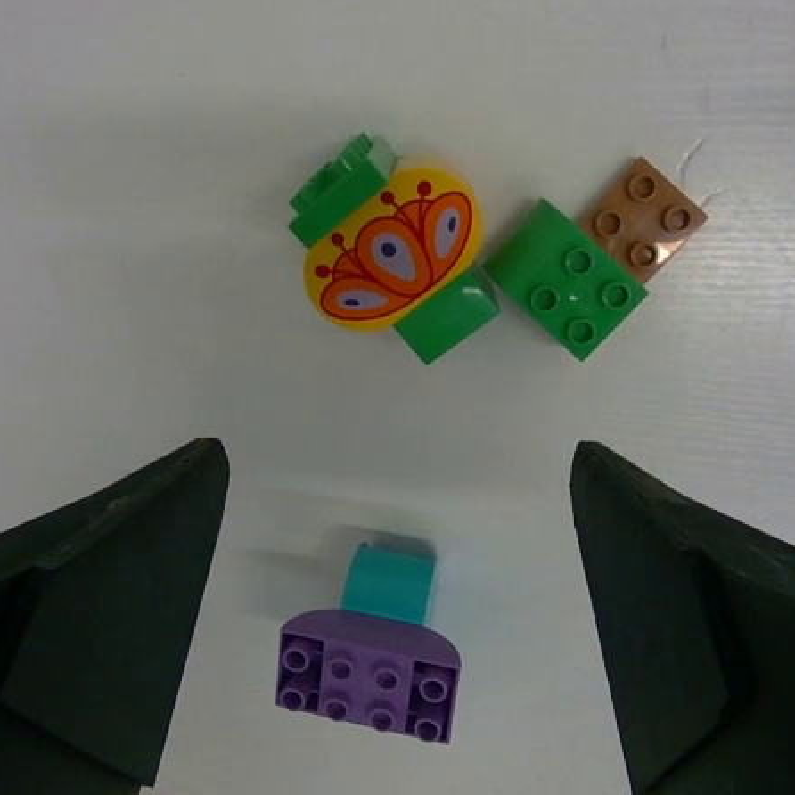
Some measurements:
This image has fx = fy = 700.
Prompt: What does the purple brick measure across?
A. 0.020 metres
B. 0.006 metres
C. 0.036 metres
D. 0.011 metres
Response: C.

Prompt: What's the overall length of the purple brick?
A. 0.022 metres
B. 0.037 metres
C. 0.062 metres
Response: C.

